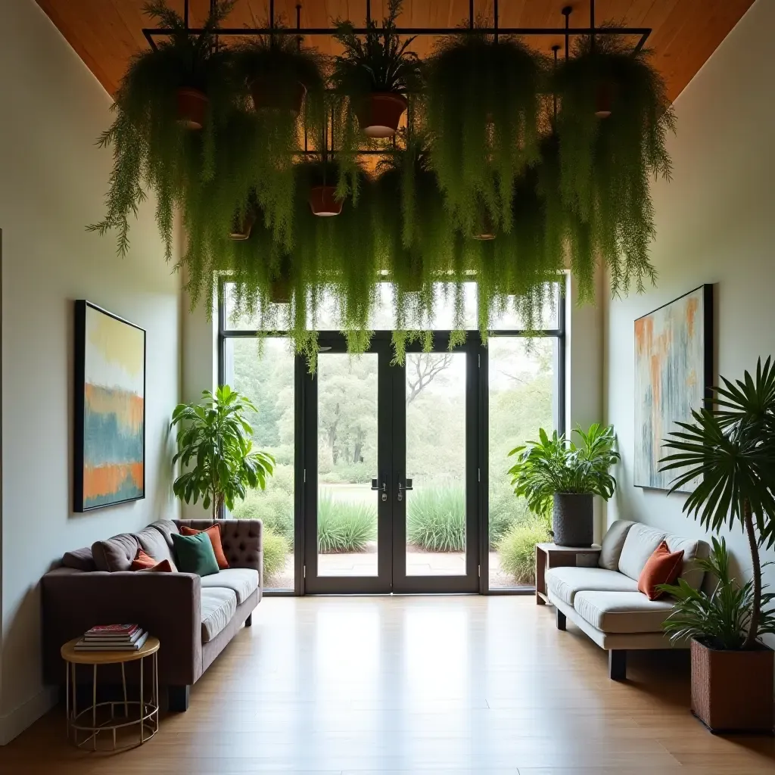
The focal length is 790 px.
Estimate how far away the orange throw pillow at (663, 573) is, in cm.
481.6
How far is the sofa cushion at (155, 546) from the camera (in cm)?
536.9
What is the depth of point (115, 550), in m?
4.488
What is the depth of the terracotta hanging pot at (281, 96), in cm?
238.1
